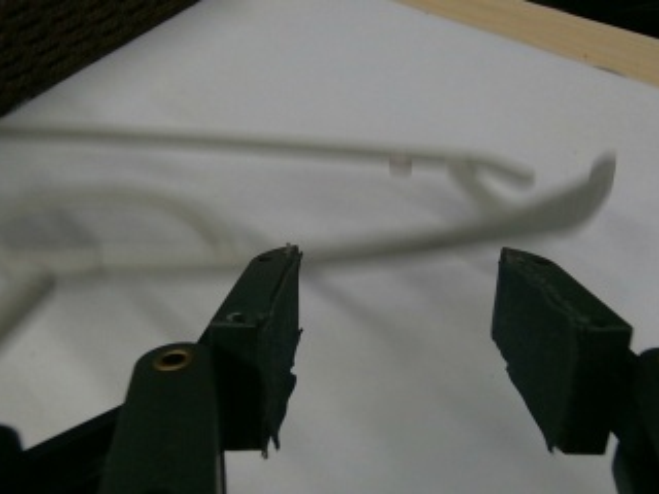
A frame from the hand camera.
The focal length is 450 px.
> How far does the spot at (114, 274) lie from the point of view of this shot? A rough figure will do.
Maybe 26 cm.
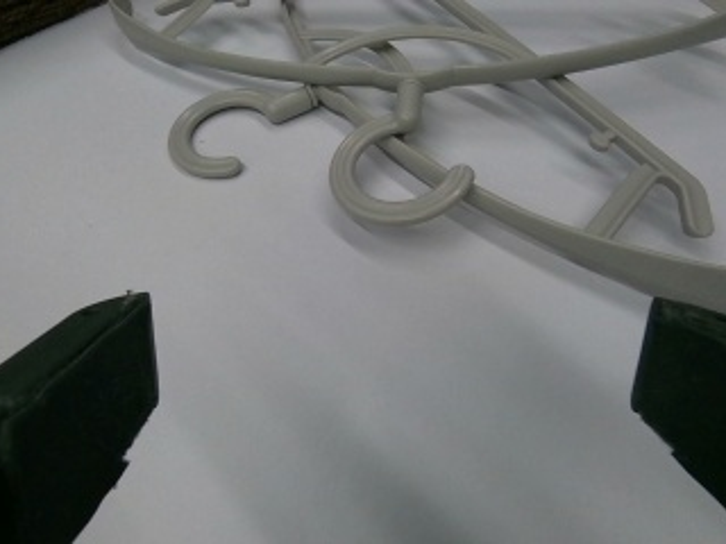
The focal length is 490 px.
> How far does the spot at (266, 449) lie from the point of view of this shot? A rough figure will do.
Maybe 17 cm.
